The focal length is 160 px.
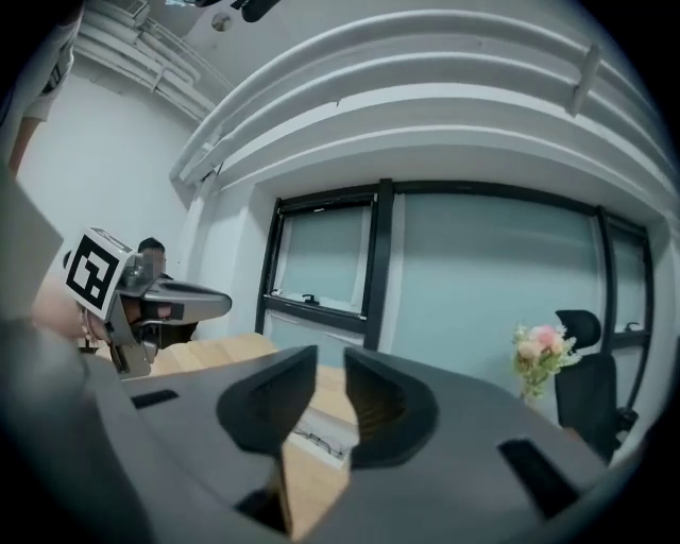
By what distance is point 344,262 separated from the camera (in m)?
1.071

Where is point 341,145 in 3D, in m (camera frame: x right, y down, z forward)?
(0.045, -0.733, 0.795)

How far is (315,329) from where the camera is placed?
1070mm

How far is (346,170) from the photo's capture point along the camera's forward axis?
2.895ft

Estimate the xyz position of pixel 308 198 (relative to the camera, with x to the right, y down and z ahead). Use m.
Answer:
(-0.201, -0.574, 1.201)

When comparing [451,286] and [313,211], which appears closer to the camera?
[451,286]

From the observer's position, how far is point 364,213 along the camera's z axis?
3.442ft

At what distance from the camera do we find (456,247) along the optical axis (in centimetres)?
76.8

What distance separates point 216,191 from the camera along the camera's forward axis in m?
1.375

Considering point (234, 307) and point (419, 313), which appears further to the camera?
point (234, 307)

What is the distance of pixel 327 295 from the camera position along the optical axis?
109.5 centimetres

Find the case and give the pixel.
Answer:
(320,443)

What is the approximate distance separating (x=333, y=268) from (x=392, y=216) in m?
0.522

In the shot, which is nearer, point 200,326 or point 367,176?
point 367,176

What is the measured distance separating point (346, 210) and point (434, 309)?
85.6cm

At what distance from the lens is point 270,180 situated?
1044 mm

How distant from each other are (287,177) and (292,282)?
778 mm

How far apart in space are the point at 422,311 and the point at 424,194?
718 mm
